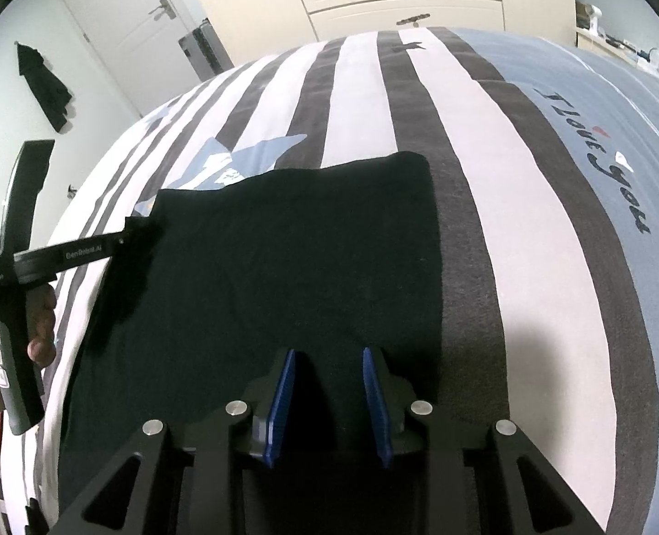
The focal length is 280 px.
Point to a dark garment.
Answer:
(46, 87)

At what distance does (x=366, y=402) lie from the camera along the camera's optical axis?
11.0 centimetres

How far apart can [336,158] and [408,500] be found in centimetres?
21.9

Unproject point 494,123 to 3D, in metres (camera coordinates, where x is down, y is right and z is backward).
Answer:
(-0.121, 0.136, -0.182)

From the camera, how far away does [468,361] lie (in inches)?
4.21

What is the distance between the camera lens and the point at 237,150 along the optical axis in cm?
26.3

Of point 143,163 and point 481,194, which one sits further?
point 143,163

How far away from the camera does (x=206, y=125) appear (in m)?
0.343

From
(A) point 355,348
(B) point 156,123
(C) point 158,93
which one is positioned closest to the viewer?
(A) point 355,348

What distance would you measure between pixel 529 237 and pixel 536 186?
0.151 feet

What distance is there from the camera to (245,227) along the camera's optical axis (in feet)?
0.606

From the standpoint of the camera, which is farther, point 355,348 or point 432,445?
point 355,348

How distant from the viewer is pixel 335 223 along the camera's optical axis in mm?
162

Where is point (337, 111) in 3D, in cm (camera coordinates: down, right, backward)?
(-15.3, 0.8, -24.7)

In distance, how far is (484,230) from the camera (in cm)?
13.8

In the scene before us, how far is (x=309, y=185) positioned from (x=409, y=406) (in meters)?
0.151

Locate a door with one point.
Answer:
(112, 18)

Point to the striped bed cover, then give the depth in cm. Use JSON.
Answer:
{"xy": [533, 284], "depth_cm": 11.3}

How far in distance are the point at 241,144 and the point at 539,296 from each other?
0.289m

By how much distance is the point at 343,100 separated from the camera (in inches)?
10.19

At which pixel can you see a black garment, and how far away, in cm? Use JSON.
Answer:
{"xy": [281, 248], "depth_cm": 16.5}
